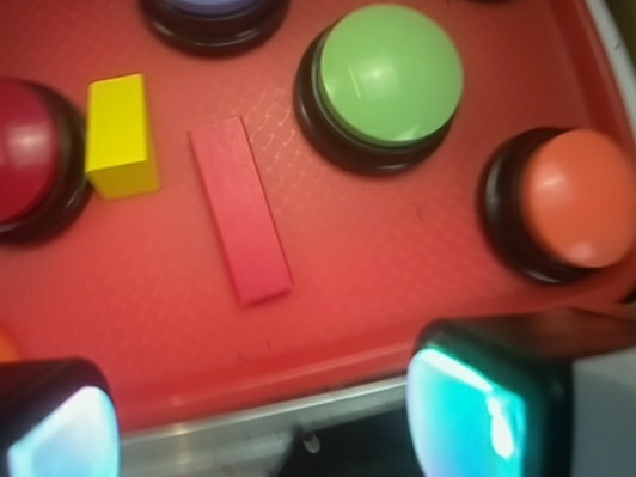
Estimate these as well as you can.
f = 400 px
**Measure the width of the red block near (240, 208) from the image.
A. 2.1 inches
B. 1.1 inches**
B

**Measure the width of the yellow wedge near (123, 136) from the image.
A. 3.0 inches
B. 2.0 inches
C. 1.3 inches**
C

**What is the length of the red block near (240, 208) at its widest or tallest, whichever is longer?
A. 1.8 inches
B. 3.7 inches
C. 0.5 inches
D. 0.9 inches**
B

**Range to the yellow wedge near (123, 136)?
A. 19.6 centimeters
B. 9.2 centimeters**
A

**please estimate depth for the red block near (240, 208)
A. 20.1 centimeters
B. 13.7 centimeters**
A

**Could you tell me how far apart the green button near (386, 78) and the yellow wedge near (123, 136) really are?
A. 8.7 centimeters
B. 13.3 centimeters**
B

